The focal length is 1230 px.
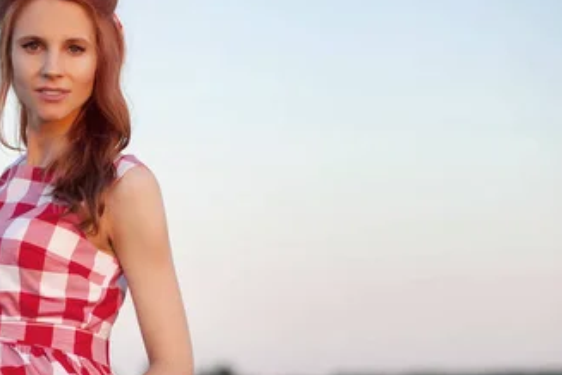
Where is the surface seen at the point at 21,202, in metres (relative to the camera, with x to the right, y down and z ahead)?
(-0.63, 0.03, 2.96)

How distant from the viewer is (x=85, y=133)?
3.07 meters

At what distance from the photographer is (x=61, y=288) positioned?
2834 mm

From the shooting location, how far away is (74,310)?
2873 mm

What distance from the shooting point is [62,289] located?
284cm

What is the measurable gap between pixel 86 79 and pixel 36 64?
0.13m

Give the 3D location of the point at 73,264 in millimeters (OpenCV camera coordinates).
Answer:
(-484, 178, 2841)

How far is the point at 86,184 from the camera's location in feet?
9.35

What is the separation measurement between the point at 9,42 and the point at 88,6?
0.24 metres

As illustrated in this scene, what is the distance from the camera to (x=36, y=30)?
300 cm

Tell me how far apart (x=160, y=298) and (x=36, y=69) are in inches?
25.6

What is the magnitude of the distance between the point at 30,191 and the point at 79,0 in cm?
48

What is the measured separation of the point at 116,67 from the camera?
310cm

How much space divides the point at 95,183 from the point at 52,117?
0.28 meters

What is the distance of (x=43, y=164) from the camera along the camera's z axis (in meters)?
3.10

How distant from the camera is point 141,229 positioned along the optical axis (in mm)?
2836

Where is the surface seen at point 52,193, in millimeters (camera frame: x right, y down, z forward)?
(-544, 14, 2902)

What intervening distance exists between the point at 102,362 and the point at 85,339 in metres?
0.09
